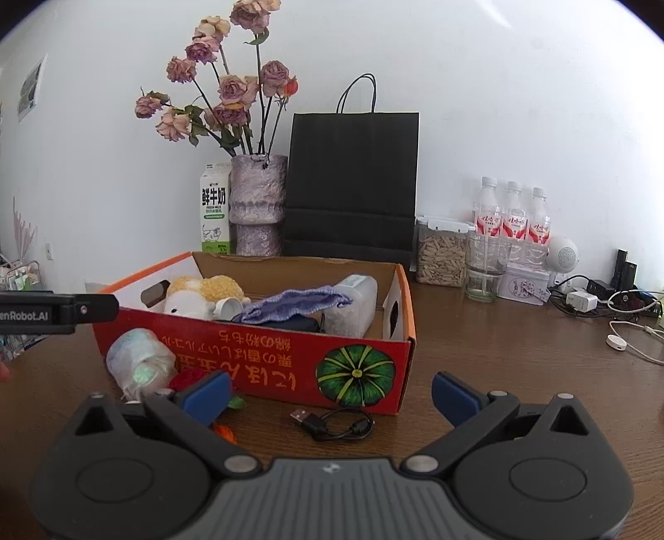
Euclidean the plastic bag seen at column 139, row 366–point column 153, row 249: 79.9 cm
the plastic bag seen at column 139, row 366 vs point column 366, row 246 nearer: the plastic bag seen at column 139, row 366
point column 455, row 181 depth value: 59.5 cm
point column 371, row 38 depth from viewpoint: 51.4 cm
relative depth point column 153, row 249 wrt point column 186, row 255: 40.1 cm
depth of point column 542, row 78: 44.4 cm
camera-to-point column 483, row 265 distance: 49.4 cm
